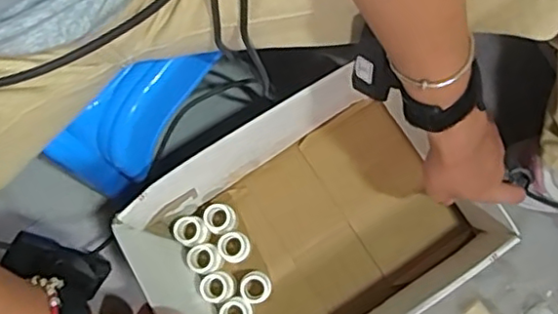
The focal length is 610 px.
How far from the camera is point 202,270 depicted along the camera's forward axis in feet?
2.050

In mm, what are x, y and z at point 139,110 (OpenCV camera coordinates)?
(-124, -42, 558)

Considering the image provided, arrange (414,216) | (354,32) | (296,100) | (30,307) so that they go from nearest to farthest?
(30,307), (354,32), (296,100), (414,216)

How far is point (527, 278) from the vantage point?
2.100 ft

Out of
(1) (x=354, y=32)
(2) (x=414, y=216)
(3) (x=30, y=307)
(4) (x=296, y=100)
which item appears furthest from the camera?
(2) (x=414, y=216)

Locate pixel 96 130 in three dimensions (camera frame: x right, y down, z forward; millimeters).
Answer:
(-160, -24, 552)

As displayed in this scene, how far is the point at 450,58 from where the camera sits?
0.376 meters

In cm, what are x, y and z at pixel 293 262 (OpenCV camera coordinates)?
(1.6, 11.4, 66.5)

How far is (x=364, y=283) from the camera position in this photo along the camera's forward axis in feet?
2.143

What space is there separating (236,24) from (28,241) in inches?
8.31

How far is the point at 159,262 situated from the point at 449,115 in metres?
0.330

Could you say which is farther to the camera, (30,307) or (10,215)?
(10,215)

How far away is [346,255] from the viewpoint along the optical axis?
0.660 metres

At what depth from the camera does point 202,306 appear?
2.042ft

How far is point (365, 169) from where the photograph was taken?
66.6 centimetres

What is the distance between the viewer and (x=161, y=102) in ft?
1.866

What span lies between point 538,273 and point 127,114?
1.479ft

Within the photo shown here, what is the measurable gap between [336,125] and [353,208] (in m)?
0.093

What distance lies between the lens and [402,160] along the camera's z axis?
661 mm

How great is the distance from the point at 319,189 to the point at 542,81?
314mm

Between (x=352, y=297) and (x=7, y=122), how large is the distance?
0.389 meters

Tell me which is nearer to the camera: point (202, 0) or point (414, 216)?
point (202, 0)

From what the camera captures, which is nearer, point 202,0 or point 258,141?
point 202,0
